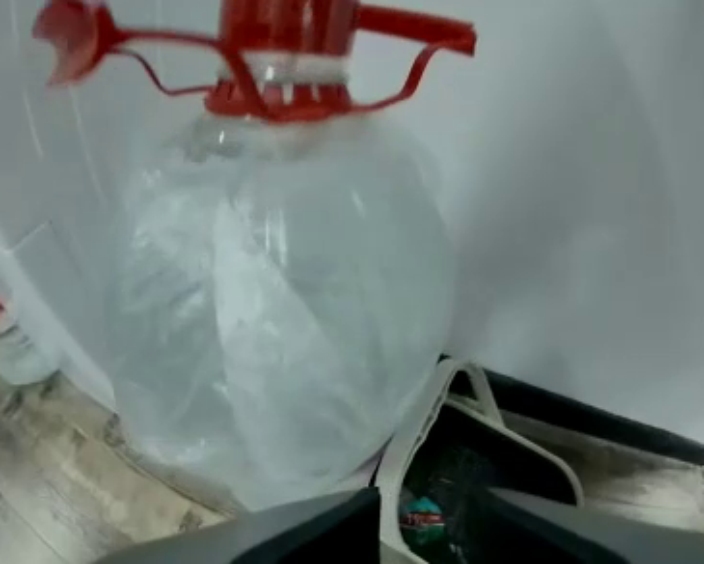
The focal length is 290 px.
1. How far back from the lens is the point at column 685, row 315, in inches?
Estimated at 10 in.
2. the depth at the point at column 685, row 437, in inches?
Maybe 13 in.
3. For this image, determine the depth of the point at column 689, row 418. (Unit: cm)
Estimated at 31 cm.
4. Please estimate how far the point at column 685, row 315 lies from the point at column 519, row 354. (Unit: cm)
They're about 26 cm apart.
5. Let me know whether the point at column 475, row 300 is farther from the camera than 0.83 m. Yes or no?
no
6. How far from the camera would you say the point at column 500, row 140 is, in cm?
It's 26 cm away.
